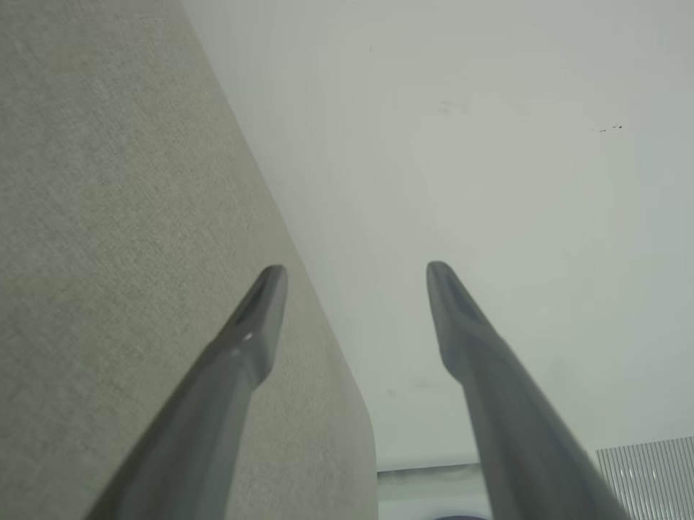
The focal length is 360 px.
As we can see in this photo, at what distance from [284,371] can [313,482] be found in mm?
118

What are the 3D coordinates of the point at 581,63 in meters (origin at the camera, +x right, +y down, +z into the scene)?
(0.335, -0.283, 0.466)

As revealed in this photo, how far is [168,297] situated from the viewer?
0.709 feet

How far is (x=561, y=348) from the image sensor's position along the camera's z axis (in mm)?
825

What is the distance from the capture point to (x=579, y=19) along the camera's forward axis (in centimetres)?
43.5

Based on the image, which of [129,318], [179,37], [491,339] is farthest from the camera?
[179,37]

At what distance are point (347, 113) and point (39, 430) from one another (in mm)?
504

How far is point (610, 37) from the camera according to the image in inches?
17.41

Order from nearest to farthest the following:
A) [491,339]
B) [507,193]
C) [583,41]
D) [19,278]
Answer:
[491,339] < [19,278] < [583,41] < [507,193]

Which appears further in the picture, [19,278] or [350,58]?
[350,58]

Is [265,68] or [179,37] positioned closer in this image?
[179,37]

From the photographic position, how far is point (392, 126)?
541 millimetres

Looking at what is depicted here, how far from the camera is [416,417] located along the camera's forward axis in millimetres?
1031

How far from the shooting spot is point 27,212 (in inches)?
5.88

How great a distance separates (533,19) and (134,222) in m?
0.535

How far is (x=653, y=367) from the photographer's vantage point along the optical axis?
2.652 feet

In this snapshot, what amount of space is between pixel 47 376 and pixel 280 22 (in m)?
0.492

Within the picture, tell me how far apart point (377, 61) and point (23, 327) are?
1.624ft

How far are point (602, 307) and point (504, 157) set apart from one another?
449mm

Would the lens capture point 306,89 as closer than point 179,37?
No

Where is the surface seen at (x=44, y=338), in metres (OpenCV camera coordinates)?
(-0.123, 0.032, 0.149)

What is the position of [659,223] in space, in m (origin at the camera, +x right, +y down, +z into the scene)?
(0.584, -0.068, 0.605)

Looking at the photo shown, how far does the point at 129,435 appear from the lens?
0.584 ft
